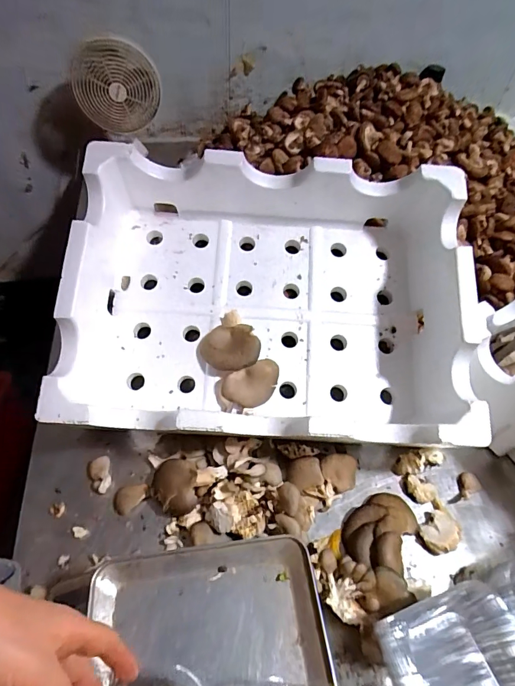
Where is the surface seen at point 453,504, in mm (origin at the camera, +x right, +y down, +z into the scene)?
(292, 241, 605)

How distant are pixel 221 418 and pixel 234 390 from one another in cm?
12.1

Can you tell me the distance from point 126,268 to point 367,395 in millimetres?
460

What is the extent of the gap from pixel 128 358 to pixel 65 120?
86.8cm

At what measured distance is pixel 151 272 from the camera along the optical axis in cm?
70.7

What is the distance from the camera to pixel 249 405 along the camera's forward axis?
0.65 meters

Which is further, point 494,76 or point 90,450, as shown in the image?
point 494,76

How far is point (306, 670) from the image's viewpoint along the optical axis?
0.40 m

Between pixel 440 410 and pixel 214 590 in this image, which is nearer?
pixel 214 590

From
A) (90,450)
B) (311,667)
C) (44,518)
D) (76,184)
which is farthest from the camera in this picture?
(76,184)

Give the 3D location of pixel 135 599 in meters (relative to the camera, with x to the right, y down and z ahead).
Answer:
(-0.129, 0.272, 0.429)

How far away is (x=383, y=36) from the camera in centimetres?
112.2

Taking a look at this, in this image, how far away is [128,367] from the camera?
66.4 cm

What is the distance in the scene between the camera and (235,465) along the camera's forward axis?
596mm

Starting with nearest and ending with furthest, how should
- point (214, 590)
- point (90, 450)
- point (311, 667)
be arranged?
point (311, 667) → point (214, 590) → point (90, 450)

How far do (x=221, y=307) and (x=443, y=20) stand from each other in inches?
41.32

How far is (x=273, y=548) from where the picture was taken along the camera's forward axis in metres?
0.46

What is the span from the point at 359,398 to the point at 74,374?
45.8cm

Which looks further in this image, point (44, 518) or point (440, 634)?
point (44, 518)

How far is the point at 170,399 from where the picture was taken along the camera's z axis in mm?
655

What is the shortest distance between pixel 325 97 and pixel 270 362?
769 mm

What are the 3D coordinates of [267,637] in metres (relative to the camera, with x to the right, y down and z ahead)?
(0.010, 0.303, 0.416)

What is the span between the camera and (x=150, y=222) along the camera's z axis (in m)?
0.73
